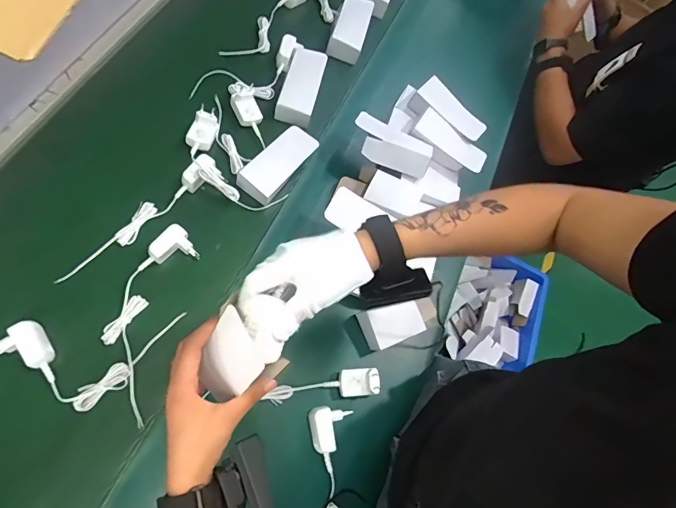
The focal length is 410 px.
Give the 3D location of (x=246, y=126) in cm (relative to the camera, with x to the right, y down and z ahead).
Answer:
(-16.6, -23.1, 73.7)

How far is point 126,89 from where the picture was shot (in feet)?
2.311

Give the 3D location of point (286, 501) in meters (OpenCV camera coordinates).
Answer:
(-0.072, 0.345, 0.567)

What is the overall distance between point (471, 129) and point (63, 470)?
874mm

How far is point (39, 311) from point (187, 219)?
9.66 inches

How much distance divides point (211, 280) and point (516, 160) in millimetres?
955

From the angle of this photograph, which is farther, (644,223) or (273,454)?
(273,454)

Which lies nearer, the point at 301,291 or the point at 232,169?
the point at 301,291

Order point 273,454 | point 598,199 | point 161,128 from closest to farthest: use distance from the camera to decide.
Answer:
point 598,199 → point 273,454 → point 161,128

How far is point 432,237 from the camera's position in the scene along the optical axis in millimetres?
374

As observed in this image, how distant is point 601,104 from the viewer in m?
0.891

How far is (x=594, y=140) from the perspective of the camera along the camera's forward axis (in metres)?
0.972

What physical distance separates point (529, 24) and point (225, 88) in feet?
2.744

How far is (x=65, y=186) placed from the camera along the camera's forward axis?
69.6 cm

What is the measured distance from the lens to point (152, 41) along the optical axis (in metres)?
0.700

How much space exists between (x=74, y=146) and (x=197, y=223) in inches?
10.35

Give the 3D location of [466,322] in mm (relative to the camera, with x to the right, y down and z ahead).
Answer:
(398, 213, 1258)

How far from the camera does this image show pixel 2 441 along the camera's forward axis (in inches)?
21.75

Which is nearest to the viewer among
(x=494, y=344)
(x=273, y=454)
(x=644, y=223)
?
(x=644, y=223)

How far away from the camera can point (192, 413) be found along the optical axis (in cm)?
35.7

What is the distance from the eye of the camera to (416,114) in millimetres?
794

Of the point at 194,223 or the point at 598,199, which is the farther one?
the point at 194,223

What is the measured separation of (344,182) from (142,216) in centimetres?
33.7
